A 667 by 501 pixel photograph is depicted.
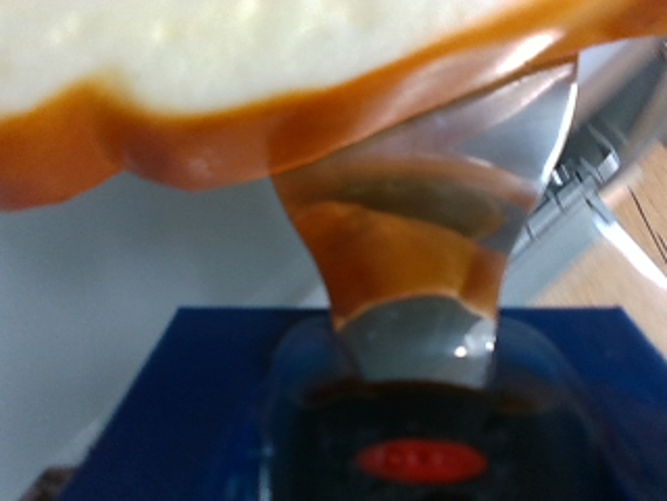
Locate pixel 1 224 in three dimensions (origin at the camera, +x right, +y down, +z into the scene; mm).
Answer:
(-81, -6, 151)

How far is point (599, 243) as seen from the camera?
1.144 feet

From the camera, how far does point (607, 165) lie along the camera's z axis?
0.286 m

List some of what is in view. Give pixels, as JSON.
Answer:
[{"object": "slice", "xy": [313, 74]}]

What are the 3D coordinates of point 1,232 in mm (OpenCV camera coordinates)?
(-81, -4, 151)

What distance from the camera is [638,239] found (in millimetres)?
407

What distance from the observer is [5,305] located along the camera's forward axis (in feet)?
0.509

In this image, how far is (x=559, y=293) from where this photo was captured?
0.400 m

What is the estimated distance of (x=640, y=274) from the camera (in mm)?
402

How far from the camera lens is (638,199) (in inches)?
16.27

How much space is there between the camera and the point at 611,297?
0.399m

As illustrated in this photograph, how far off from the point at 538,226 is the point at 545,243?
0.016 m

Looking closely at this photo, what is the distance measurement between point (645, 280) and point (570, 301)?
0.049 metres
